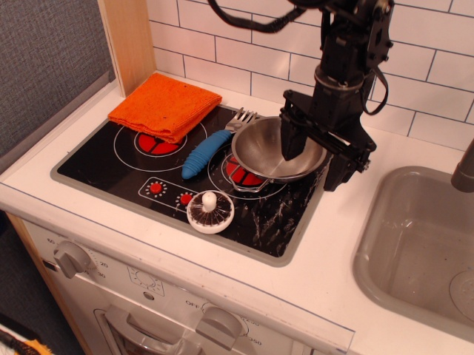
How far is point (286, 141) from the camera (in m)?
0.438
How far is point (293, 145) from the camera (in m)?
0.447
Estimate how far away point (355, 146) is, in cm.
39.3
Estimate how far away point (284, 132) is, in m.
0.434
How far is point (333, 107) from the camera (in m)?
0.376
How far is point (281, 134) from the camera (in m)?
0.439
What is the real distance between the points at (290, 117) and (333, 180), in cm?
7.0
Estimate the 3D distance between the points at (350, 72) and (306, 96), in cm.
7.6
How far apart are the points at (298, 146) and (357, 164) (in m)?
0.079
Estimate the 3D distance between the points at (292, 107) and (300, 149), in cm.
5.3
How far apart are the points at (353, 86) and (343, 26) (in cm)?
4.7
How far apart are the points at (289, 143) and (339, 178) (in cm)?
6.3
